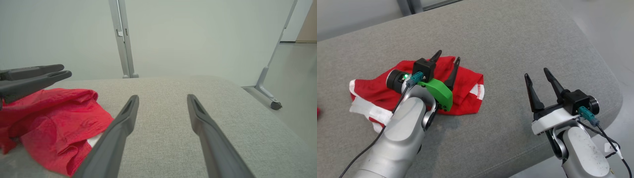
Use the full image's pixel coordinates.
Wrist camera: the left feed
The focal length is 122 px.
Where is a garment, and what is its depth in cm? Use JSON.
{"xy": [62, 111], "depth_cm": 22.1}
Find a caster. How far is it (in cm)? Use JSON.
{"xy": [275, 106], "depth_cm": 84.0}
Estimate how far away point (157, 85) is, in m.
0.383
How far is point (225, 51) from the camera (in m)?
0.743
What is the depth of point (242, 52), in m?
0.754
